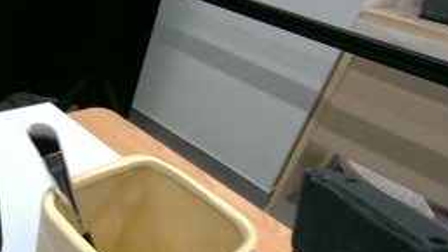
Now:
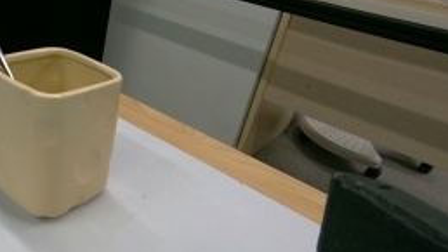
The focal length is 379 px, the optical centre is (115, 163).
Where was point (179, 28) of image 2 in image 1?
[224, 55]
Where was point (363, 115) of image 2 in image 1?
[428, 173]
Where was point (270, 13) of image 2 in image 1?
[330, 50]
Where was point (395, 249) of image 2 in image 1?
on the gripper
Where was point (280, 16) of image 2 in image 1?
[341, 55]
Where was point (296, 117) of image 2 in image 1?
[336, 157]
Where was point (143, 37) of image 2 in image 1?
[182, 60]
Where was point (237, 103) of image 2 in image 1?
[280, 142]
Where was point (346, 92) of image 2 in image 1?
[410, 145]
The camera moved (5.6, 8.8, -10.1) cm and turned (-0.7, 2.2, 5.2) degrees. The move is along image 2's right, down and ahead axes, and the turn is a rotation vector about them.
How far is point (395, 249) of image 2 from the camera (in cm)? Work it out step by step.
Same point in image 1: it moves with the camera, so can't triangulate
Depth by eye ≈ 6.8 cm
